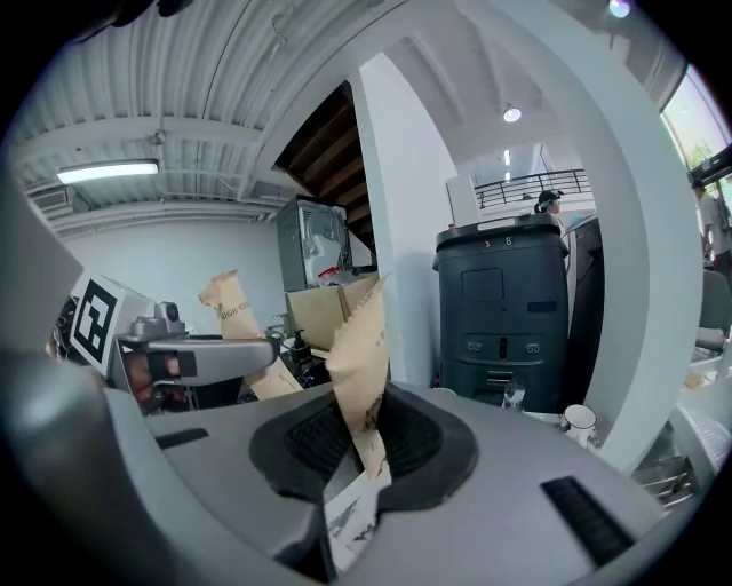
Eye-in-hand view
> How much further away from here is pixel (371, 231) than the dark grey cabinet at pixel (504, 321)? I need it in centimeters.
193.0 cm
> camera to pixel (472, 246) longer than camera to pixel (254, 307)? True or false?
false
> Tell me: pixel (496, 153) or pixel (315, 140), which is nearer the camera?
pixel (315, 140)
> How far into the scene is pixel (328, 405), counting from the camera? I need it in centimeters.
7.4 cm
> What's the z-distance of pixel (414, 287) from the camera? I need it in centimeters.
86.2 cm
